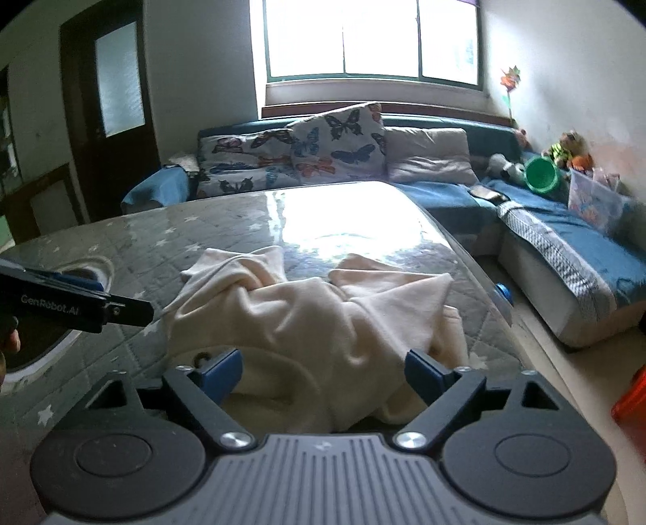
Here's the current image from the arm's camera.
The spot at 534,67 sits 1.41 m from the camera.
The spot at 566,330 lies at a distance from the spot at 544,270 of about 0.29 m.
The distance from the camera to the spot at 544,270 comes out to 1.07 m.
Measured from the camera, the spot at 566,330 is 0.94 m away.
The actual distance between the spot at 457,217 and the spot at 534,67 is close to 1.64 m.
